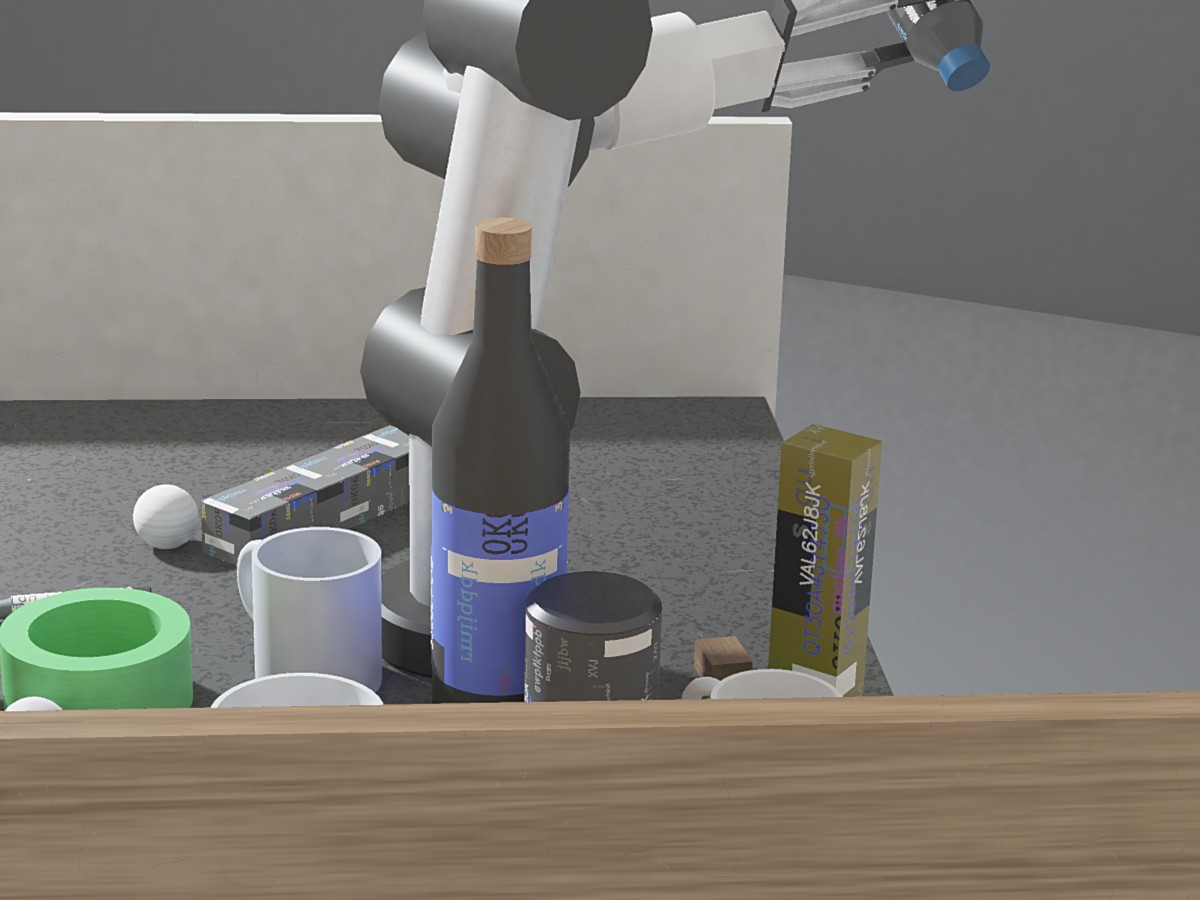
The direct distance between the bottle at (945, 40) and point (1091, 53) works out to 9 feet.
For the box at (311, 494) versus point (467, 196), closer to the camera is point (467, 196).
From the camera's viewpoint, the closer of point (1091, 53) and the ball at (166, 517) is the ball at (166, 517).
